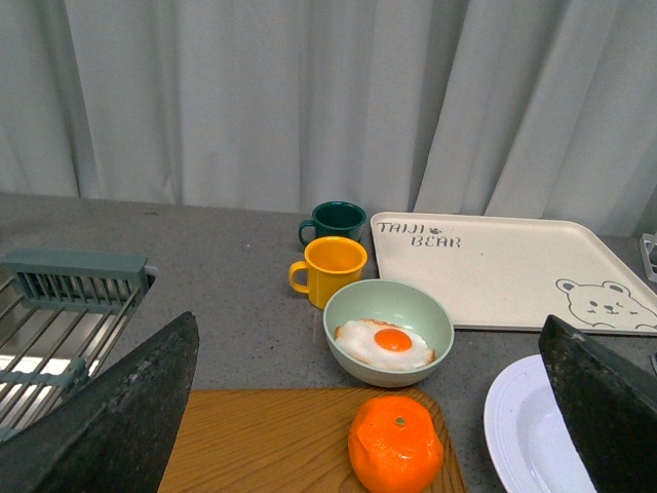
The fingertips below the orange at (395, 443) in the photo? no
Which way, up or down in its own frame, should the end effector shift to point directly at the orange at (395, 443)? down
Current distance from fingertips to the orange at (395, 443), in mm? 238
